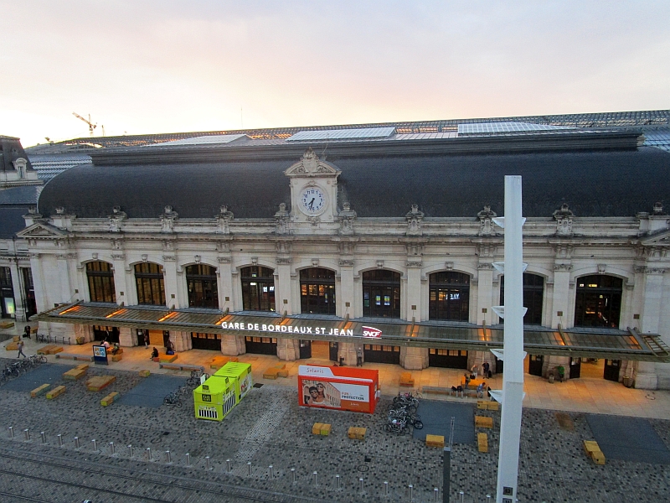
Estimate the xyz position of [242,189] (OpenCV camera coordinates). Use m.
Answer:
(-9.23, -6.22, 45.44)

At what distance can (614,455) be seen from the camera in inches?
1123

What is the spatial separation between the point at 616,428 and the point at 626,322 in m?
9.97

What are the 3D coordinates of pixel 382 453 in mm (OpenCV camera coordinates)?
(3046, 13021, 29344)

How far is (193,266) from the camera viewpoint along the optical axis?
46.8 metres

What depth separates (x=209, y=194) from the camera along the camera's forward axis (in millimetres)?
46094

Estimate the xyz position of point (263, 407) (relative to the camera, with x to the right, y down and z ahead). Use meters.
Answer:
(-5.64, 12.24, 35.91)

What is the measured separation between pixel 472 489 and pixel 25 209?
63.5 m

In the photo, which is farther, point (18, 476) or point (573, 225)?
point (573, 225)

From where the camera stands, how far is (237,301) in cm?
4575

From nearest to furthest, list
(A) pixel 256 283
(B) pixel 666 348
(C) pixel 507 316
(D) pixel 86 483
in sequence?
(C) pixel 507 316 < (D) pixel 86 483 < (B) pixel 666 348 < (A) pixel 256 283

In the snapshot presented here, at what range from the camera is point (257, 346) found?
4678 cm

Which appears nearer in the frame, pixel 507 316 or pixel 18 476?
pixel 507 316

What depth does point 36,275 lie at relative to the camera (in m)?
49.9

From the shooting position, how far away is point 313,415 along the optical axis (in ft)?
113

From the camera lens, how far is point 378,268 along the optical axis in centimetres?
4197

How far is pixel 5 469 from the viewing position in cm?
2883

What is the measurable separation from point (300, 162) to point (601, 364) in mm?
33087

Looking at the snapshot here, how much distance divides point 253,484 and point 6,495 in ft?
46.6

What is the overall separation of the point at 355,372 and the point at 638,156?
30151 millimetres

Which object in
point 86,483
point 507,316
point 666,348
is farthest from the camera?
point 666,348

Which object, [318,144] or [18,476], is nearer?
[18,476]

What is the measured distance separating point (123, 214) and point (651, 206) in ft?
158
